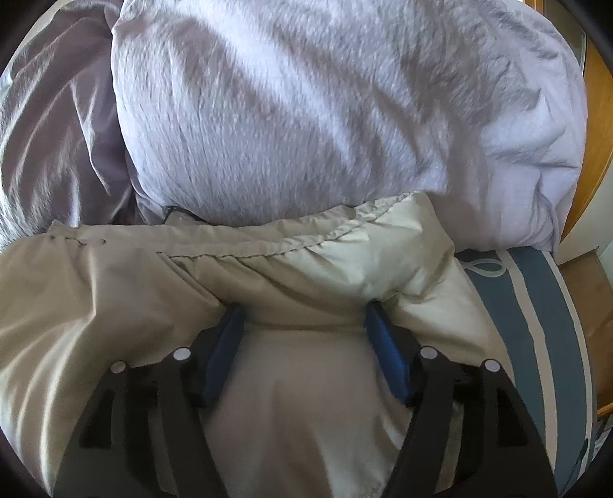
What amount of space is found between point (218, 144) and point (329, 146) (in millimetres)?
63

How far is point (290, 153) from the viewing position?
0.400 feet

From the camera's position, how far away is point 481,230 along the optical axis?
0.558ft

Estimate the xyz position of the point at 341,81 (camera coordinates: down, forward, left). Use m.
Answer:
(-0.084, 0.096, -0.018)

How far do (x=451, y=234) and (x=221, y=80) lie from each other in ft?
0.64

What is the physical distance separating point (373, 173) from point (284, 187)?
54 millimetres

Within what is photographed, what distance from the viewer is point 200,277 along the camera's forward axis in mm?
114

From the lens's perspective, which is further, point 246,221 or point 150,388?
point 246,221

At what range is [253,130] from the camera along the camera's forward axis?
0.374 feet

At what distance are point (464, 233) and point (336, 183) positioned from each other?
124 millimetres

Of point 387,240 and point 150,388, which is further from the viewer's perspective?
point 387,240

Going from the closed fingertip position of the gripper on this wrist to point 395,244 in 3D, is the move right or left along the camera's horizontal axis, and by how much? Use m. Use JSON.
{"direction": "right", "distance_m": 0.043}

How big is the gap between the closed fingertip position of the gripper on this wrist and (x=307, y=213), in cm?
6.4

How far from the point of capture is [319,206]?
14.9cm

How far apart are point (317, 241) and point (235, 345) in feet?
0.21

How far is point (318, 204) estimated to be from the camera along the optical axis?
0.15m

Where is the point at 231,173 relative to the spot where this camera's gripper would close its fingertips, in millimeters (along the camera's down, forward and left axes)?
(-82, 5, 46)

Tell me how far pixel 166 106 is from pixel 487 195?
253 mm

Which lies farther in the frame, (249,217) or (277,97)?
(249,217)

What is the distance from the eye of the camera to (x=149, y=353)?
0.08 meters

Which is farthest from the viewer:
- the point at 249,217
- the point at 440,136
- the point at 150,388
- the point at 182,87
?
the point at 249,217

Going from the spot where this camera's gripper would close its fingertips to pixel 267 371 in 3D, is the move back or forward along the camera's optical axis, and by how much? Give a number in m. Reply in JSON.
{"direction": "back", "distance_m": 0.033}

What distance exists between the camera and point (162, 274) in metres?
0.10

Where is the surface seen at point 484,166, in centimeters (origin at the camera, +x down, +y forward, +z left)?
(-6.9, 14.7, -15.0)

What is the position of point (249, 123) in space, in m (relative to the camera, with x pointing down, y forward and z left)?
(-0.067, 0.112, 0.030)

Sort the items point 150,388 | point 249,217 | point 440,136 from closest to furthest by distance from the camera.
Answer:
1. point 150,388
2. point 440,136
3. point 249,217

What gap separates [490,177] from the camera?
152 millimetres
